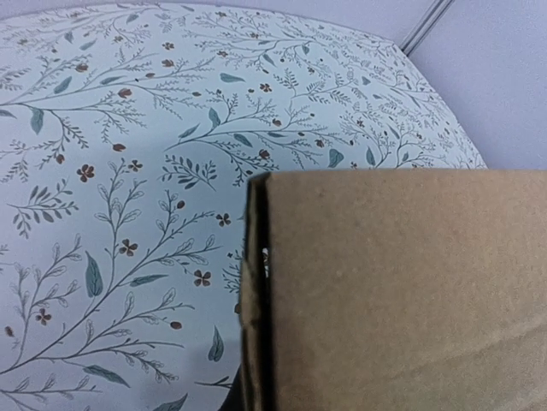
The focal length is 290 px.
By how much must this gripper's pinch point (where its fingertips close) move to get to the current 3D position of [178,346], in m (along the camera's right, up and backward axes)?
(-0.067, -0.051, -0.092)

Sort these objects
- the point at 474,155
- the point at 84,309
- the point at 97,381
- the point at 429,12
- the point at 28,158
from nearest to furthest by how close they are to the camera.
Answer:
the point at 97,381
the point at 84,309
the point at 28,158
the point at 474,155
the point at 429,12

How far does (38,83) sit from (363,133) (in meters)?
0.416

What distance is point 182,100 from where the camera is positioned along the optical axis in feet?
0.962

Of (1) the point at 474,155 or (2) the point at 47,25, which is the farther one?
(1) the point at 474,155

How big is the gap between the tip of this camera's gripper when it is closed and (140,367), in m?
0.134

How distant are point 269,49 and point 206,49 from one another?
103 millimetres

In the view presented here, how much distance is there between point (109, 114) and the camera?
0.830 feet

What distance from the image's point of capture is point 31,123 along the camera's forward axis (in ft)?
0.702

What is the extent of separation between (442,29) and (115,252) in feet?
2.795

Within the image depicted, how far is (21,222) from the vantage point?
17.6 centimetres

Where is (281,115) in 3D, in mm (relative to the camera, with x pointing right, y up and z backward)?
(13, 102, -337)

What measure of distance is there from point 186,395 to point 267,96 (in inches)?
12.77

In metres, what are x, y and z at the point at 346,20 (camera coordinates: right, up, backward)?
(0.173, 0.413, -0.564)

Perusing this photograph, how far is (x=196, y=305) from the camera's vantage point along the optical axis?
204 millimetres

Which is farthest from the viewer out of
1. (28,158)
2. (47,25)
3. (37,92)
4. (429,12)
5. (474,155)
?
(429,12)

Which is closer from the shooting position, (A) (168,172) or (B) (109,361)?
(B) (109,361)

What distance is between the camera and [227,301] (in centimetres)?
21.4

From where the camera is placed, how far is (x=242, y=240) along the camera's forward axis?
0.247 m

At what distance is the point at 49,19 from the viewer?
28.5 cm

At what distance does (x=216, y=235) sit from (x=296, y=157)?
128 mm

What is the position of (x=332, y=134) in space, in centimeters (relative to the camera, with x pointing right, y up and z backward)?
(7.8, 8.4, -35.4)

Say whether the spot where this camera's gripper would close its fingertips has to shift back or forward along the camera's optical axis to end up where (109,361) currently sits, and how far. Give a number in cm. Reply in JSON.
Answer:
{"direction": "forward", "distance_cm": 6.8}

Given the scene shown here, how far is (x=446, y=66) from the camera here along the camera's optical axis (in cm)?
61.2

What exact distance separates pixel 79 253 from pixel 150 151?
11.2 centimetres

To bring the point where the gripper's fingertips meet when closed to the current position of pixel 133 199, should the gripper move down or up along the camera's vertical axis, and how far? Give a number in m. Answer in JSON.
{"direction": "up", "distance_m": 0.054}

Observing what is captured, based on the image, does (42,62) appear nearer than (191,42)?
Yes
